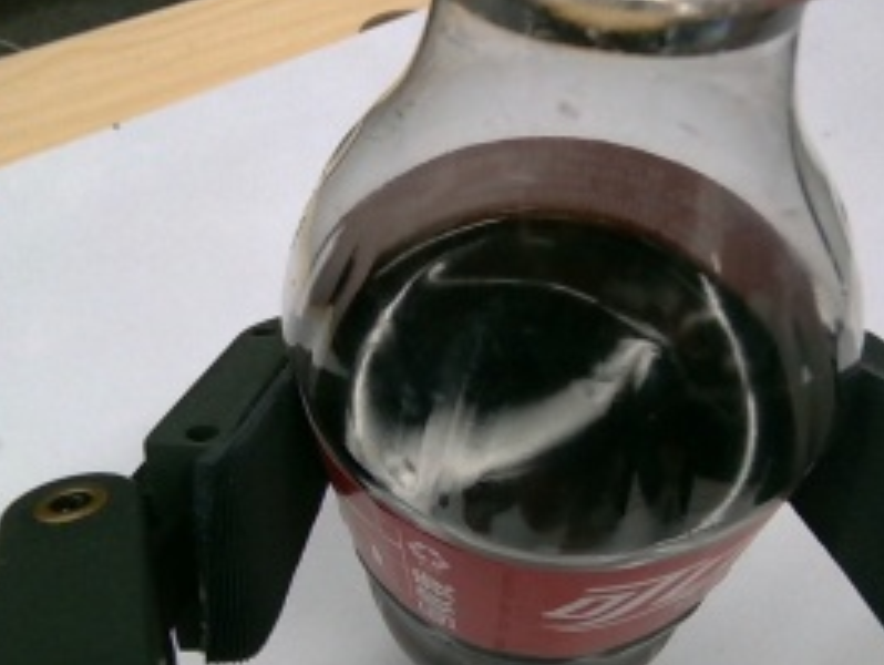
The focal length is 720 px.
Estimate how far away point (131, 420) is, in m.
0.20
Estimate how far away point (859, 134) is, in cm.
30.2
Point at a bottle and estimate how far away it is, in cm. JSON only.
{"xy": [573, 314], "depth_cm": 6.9}
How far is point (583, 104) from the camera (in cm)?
6.3
